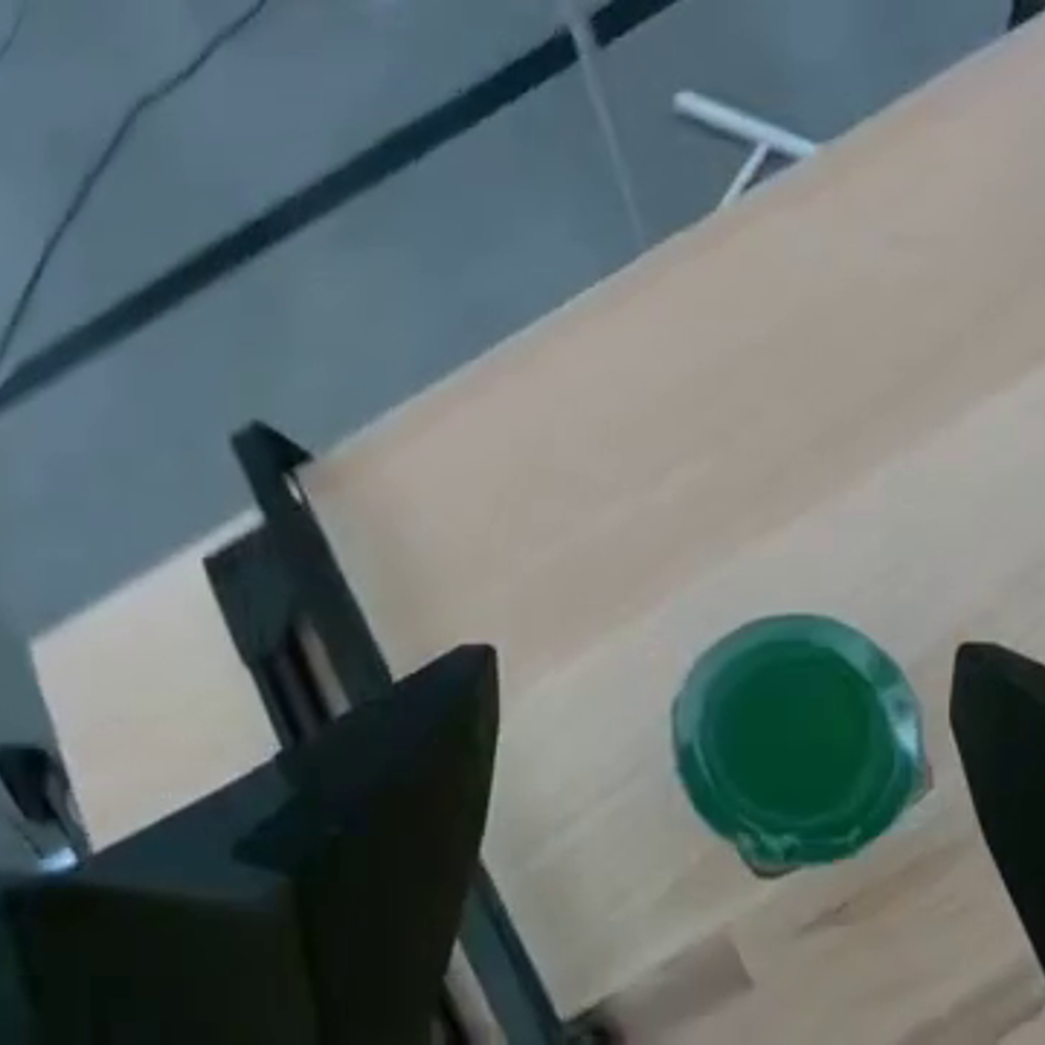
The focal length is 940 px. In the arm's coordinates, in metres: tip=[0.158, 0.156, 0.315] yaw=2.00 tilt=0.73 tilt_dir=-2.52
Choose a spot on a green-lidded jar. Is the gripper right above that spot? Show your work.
Green-lidded jar: at (793, 738)
Where the gripper would land: (770, 760)
Error right in the image ≈ 0.004 m
Error up in the image ≈ 0.004 m
Image right, in the arm's axes = (cos(yaw), sin(yaw)) = (cos(2.00), sin(2.00)) = (-0.416, 0.909)
Image up, in the arm's axes = (-sin(yaw), cos(yaw)) = (-0.909, -0.416)
Move = error right * image right + error up * image up = 0.004 * (-0.416, 0.909) + 0.004 * (-0.909, -0.416) = (-0.005, 0.002) m
New position = tip + move = (0.158, 0.156) + (-0.005, 0.002) = (0.153, 0.158) m
Distance to move = sqrt((-0.005)^2 + 0.002^2) = 0.005 m
Lined up (within 0.02 m)? 0.005 < 0.02, so yes
